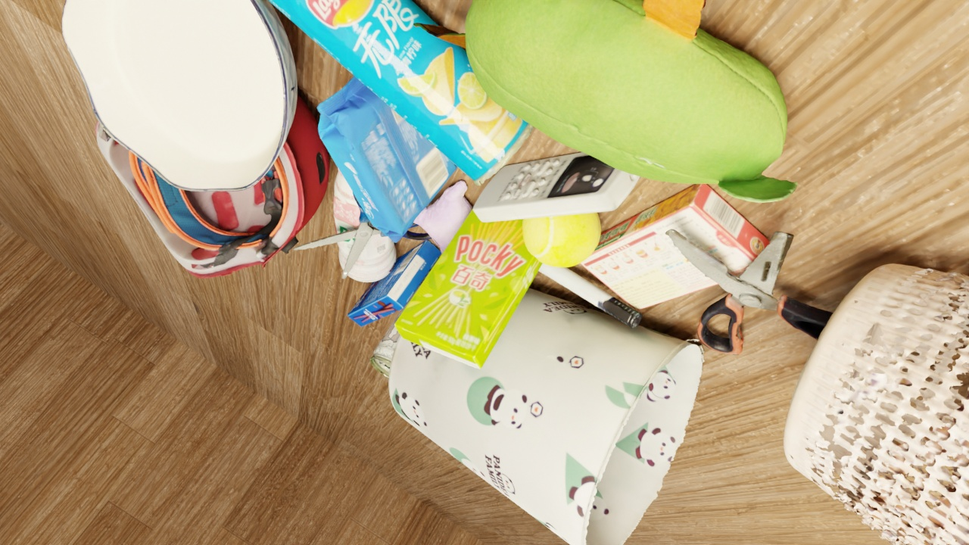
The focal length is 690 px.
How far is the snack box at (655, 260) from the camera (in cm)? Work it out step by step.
Edge pixels: (603, 284), (741, 214)
True size parallel to the image plane ≈ 12.6 cm
Size in pixels = sqrt((741 - 603)^2 + (284 - 214)^2) = 155 px
Depth = focal length * true size / size in pixels = 690 * 12.6 / 155 = 56.1 cm
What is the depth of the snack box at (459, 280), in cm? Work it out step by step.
Edge pixels: (520, 220), (441, 354)
True size parallel to the image plane ≈ 13.9 cm
Size in pixels = sqrt((520 - 441)^2 + (354 - 220)^2) = 156 px
Depth = focal length * true size / size in pixels = 690 * 13.9 / 156 = 61.5 cm
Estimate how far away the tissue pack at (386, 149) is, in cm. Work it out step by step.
Edge pixels: (317, 106), (429, 203)
True size parallel to the image plane ≈ 12.6 cm
Size in pixels = sqrt((429 - 317)^2 + (203 - 106)^2) = 148 px
Depth = focal length * true size / size in pixels = 690 * 12.6 / 148 = 58.7 cm
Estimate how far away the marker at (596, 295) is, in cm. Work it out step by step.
Edge pixels: (544, 264), (639, 322)
True size parallel to the image plane ≈ 10.5 cm
Size in pixels = sqrt((639 - 544)^2 + (322 - 264)^2) = 111 px
Depth = focal length * true size / size in pixels = 690 * 10.5 / 111 = 65.3 cm
